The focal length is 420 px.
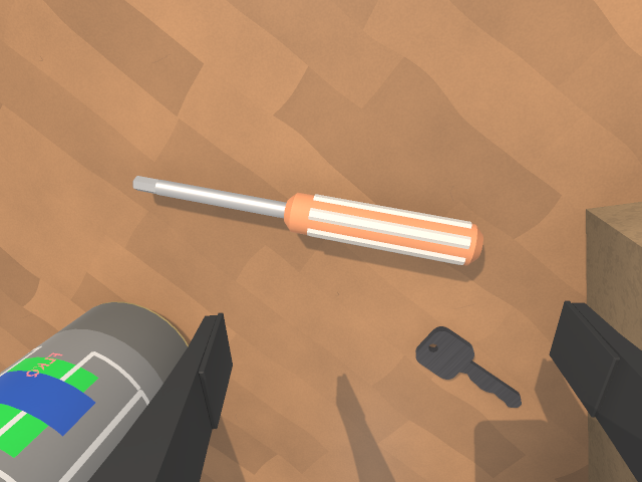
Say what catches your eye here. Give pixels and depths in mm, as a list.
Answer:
- can (82,392): 147 mm
- key (459,359): 174 mm
- screwdriver (346,221): 149 mm

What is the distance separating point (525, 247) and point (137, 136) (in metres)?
0.158

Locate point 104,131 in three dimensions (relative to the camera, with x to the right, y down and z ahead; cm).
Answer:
(-8.9, -4.5, 17.3)

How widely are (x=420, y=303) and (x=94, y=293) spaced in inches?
6.06

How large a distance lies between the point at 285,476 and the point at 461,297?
0.137 metres

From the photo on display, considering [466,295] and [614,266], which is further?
[466,295]

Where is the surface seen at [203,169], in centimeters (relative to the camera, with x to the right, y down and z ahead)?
(-4.8, -2.9, 17.1)

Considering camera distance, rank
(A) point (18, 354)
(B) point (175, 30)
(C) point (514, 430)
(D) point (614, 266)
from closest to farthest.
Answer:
1. (D) point (614, 266)
2. (B) point (175, 30)
3. (C) point (514, 430)
4. (A) point (18, 354)

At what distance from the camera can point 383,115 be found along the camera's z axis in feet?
0.494

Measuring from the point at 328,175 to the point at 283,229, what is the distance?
30 millimetres

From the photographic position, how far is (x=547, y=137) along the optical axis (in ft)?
0.469

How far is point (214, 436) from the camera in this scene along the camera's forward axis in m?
0.221

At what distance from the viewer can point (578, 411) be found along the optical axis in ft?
0.577

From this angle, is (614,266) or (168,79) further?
(168,79)

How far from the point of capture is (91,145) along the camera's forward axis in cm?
17.6

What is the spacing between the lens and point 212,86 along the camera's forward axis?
0.158 meters

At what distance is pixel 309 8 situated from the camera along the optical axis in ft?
0.470

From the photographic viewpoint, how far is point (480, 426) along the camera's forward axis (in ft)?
0.615
